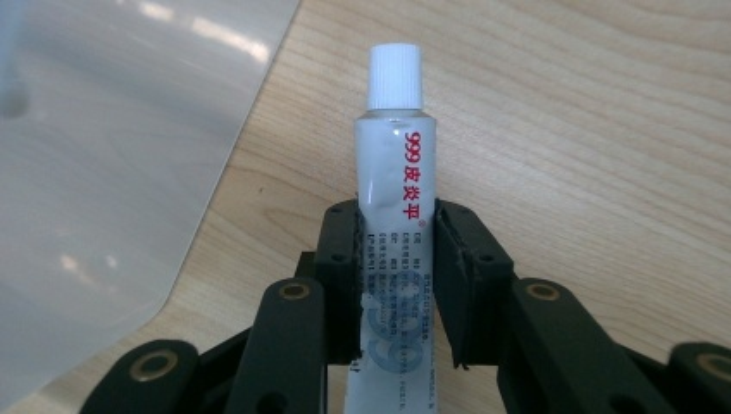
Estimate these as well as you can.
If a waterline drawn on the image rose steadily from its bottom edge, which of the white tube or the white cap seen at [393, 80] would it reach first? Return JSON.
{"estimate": "the white tube"}
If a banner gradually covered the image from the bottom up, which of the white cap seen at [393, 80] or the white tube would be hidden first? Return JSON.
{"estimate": "the white tube"}
